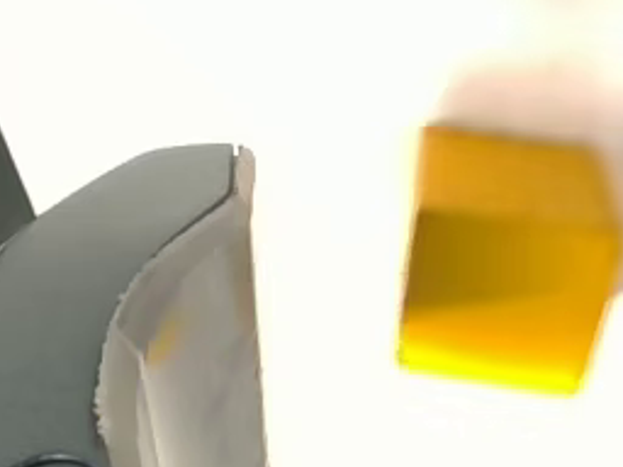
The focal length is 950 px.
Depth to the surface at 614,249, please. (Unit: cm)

18.3 cm

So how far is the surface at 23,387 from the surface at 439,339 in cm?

12.8 cm

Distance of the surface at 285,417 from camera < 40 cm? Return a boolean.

True

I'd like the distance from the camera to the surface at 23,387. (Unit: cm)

7.9 cm

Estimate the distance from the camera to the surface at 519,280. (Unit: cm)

18.8 cm

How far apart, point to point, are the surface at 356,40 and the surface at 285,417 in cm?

11.2 cm

